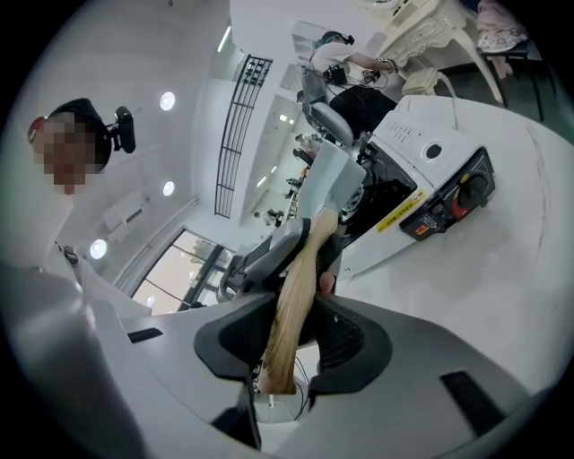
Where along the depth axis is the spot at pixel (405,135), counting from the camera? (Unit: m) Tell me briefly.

The spot at pixel (405,135) sits about 0.15 metres away.

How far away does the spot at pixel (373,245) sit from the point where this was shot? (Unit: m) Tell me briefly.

0.19 metres or so.

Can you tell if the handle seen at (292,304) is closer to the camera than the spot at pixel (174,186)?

Yes.

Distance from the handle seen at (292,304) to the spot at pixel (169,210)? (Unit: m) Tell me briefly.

They're about 6.42 metres apart.

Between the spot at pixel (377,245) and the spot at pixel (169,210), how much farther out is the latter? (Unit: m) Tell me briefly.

Something like 4.04 metres.

